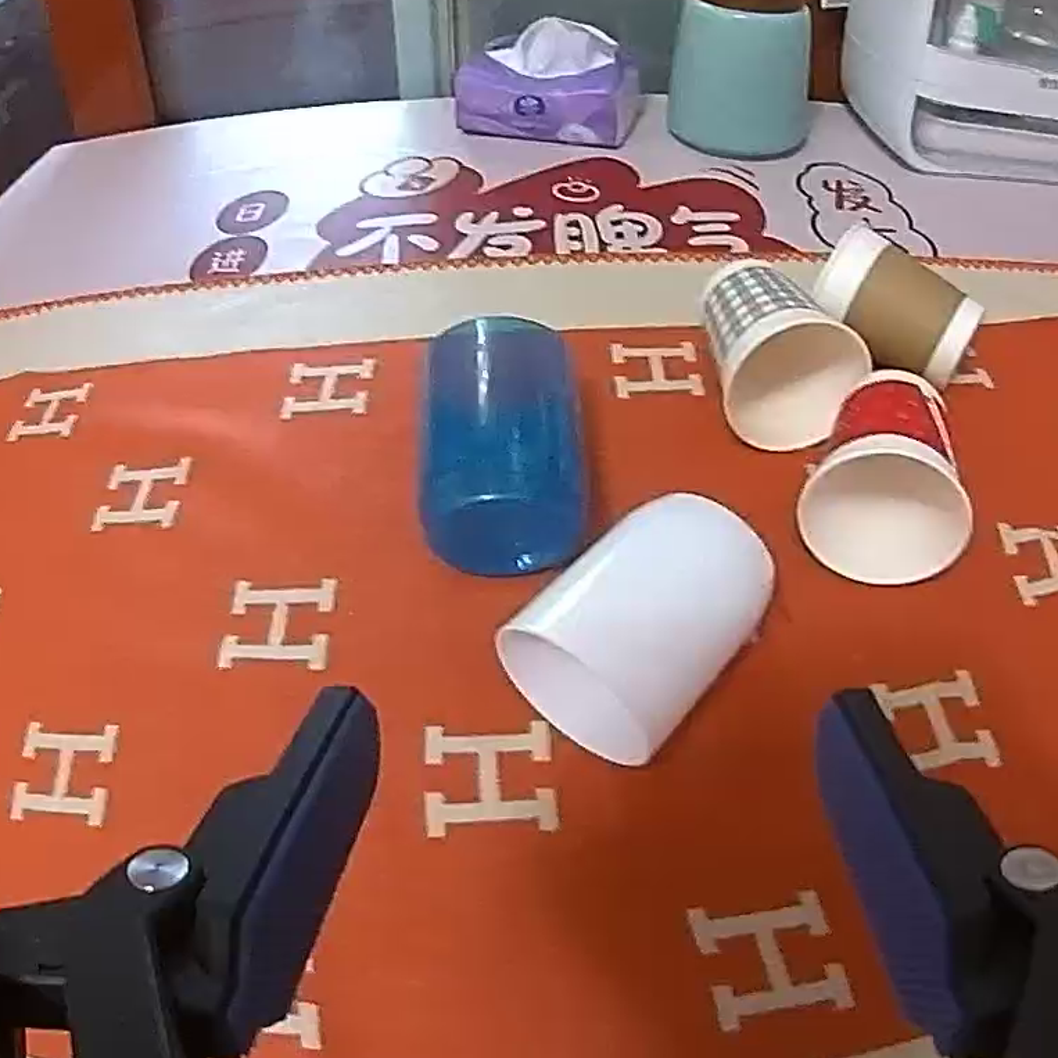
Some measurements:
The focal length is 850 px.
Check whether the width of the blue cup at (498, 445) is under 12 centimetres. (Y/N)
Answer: Y
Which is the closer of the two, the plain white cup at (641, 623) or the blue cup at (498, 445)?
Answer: the plain white cup
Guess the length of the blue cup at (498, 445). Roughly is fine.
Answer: about 12 centimetres
